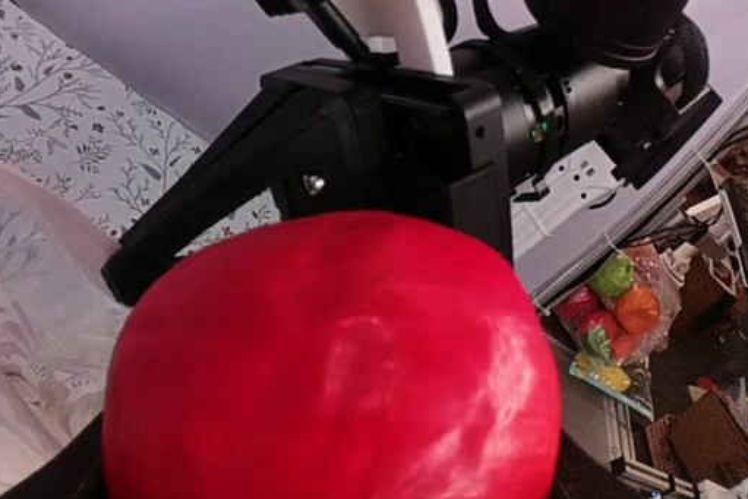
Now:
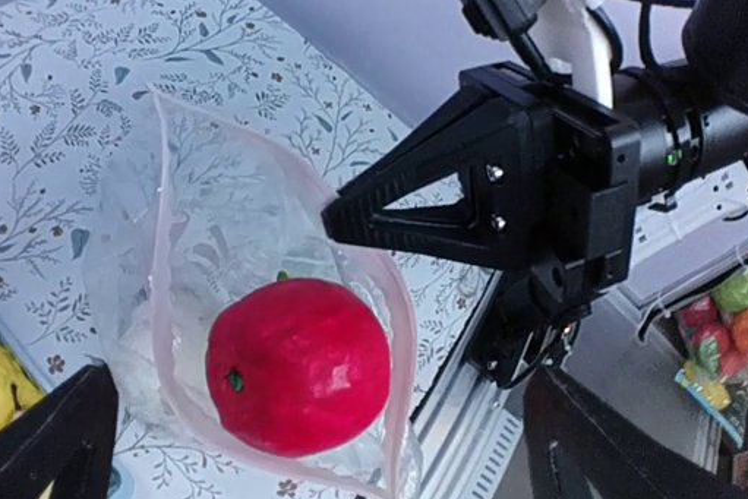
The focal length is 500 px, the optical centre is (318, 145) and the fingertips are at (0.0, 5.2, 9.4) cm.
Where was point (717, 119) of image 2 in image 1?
[580, 82]
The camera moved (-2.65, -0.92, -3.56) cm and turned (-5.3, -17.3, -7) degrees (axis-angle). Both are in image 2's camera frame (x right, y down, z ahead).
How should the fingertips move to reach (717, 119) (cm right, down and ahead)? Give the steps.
Match in image 1: (580, 82)
Lens distortion: too large to triangulate
Estimated depth: about 16.4 cm
Right of the camera: about 16.8 cm
Down from the camera: about -1.1 cm
From the fingertips = (right, down, depth) - fingertips = (16.8, -1.1, 16.4) - (0.0, 5.2, 9.4) = (16.8, -6.3, 7.0) cm
Between the fingers? no
